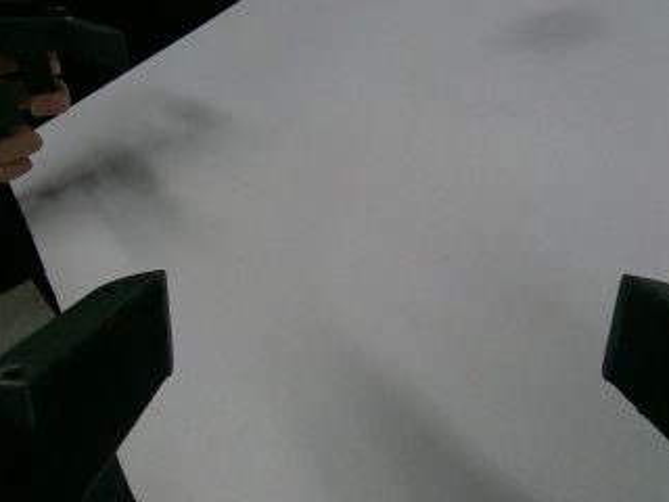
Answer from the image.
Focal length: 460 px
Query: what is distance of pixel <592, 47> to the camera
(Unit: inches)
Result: 10.3 in or so.
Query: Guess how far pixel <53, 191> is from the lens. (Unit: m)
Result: Depth: 0.389 m.
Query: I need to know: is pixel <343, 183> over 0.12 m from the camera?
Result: yes
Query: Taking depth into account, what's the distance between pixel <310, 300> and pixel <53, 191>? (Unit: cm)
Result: My estimate is 29.7 cm.
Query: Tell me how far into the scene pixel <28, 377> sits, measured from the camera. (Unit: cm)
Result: The camera is 5.6 cm from pixel <28, 377>.
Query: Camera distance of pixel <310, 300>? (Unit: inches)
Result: I'd say 8.5 in.
